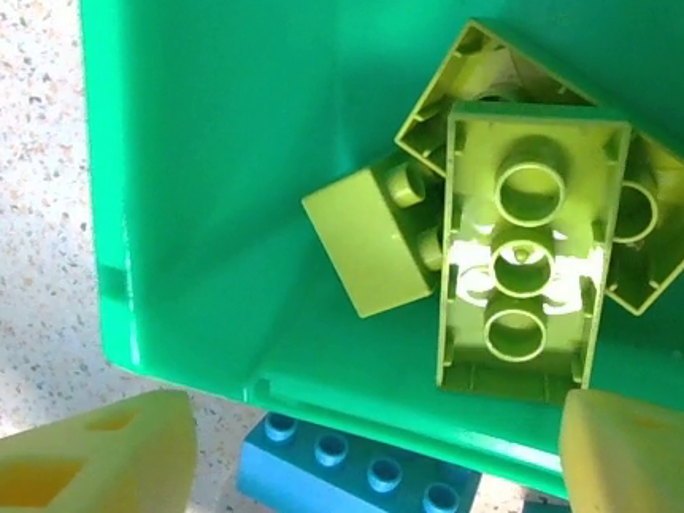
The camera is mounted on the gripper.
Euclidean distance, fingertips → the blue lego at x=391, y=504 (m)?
about 0.08 m
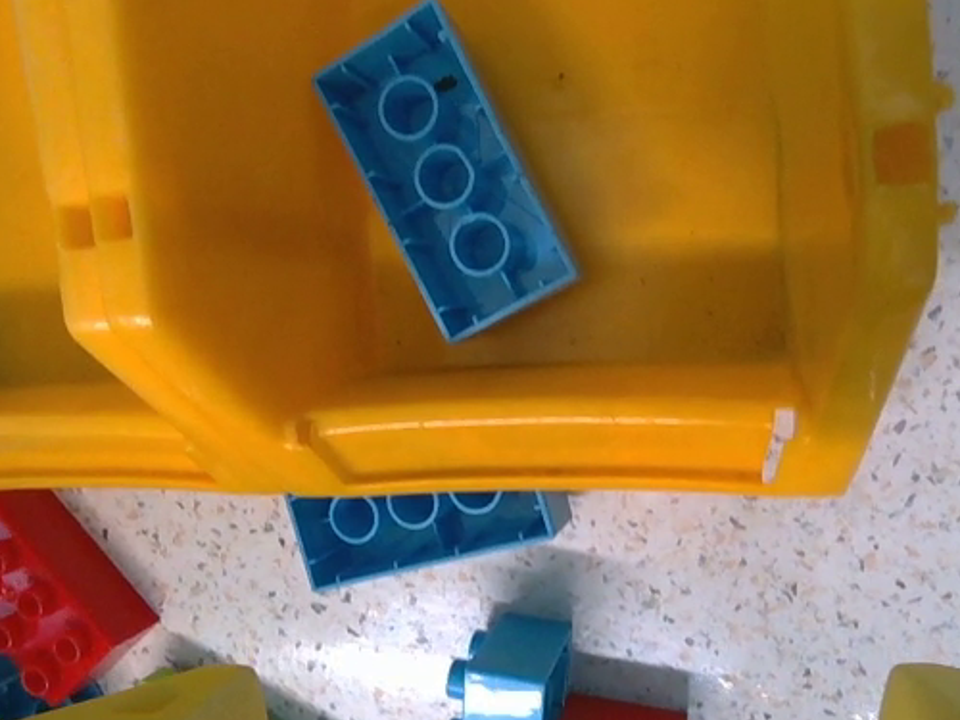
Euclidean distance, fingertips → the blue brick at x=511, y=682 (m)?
about 0.08 m
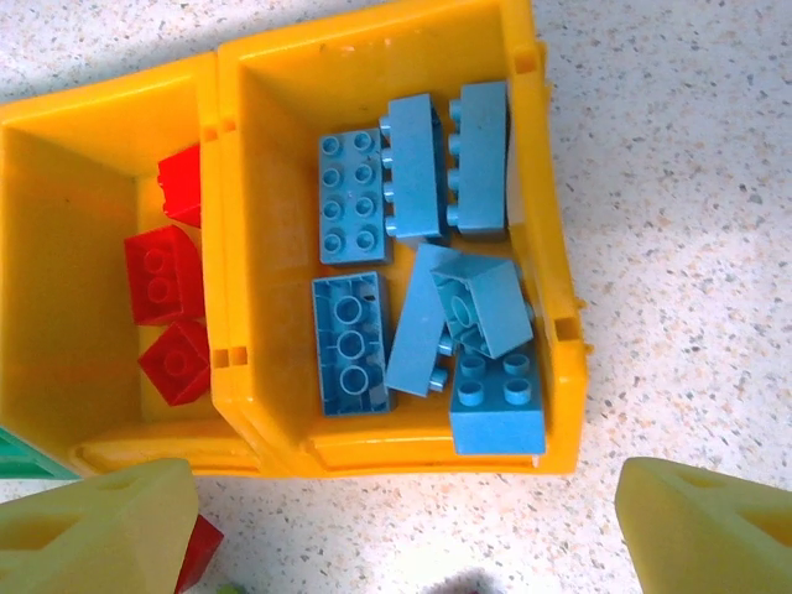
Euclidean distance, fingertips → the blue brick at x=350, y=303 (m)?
about 0.14 m
